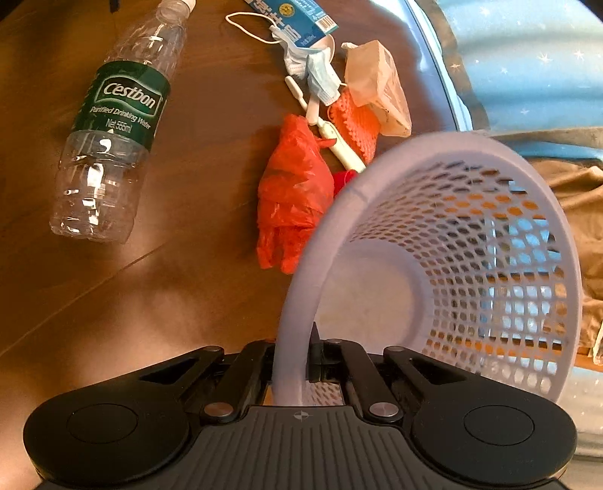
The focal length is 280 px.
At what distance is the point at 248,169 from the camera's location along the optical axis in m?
0.252

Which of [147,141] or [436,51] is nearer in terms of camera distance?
[147,141]

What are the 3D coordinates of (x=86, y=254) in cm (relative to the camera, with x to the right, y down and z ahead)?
(-15.9, -0.6, 16.2)

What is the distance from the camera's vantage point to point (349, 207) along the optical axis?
93 mm

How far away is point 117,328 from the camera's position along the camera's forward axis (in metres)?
0.179

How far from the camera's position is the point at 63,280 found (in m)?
0.150

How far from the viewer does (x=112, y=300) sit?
0.177 meters

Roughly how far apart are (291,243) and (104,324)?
16.2cm

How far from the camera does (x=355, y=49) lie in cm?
28.4

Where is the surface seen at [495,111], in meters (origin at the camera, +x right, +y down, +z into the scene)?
(0.534, -0.417, 0.556)

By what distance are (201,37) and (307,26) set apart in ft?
0.392

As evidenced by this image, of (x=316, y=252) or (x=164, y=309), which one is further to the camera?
(x=164, y=309)

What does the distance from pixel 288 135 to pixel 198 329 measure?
0.190 metres

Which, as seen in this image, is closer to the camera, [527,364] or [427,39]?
[527,364]

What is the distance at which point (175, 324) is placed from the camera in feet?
0.694

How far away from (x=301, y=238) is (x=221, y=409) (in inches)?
6.80

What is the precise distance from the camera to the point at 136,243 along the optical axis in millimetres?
189
